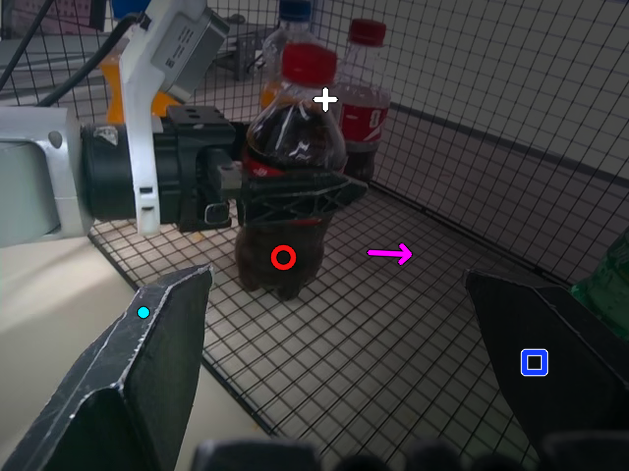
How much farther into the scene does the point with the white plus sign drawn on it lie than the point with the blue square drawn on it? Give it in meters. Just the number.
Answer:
0.139
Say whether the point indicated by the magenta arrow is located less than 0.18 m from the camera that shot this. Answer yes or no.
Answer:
No
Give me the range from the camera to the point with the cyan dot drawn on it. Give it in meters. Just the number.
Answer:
0.070
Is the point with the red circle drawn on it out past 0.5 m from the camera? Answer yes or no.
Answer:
No
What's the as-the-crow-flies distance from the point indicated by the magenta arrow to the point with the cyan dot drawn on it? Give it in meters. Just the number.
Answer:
0.286
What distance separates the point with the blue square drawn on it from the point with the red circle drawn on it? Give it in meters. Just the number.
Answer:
0.184
